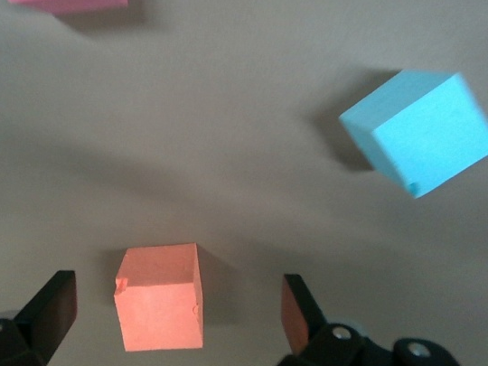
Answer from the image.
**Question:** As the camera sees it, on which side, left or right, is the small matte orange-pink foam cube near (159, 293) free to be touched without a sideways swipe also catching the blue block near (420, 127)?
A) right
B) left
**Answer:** B

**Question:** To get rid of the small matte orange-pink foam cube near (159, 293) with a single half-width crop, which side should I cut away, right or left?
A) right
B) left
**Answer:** B

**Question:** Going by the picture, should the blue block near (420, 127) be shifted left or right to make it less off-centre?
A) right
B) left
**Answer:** B

